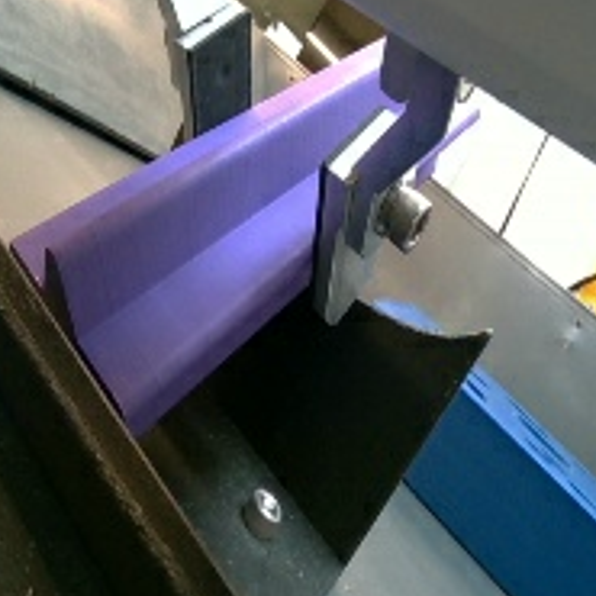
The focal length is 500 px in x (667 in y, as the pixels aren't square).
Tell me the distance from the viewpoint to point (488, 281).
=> 0.560m.
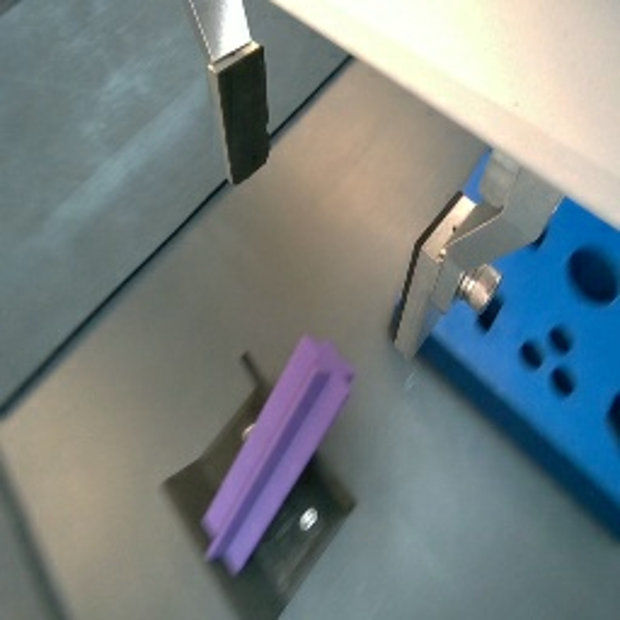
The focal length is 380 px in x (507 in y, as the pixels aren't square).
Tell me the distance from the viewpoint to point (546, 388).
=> 0.297m.
